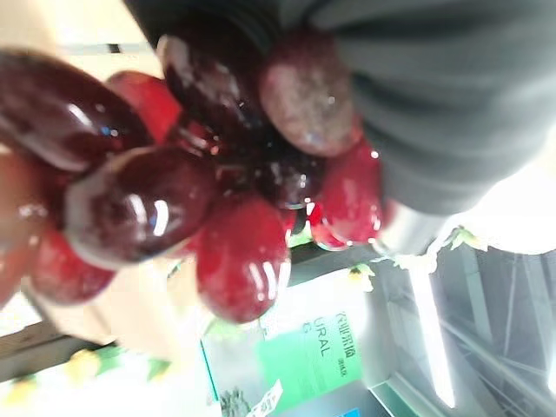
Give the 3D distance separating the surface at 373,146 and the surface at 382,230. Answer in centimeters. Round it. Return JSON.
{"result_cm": 3}
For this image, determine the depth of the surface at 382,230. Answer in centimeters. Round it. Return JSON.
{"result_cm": 8}
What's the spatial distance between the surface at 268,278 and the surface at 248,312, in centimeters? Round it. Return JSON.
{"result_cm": 1}
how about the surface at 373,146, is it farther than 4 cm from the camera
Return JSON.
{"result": true}
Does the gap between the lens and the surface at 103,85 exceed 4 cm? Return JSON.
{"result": true}
